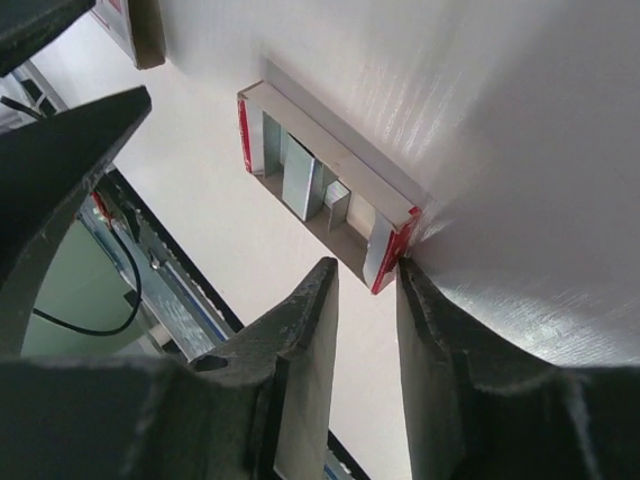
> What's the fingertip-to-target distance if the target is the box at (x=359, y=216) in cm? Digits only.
1.5
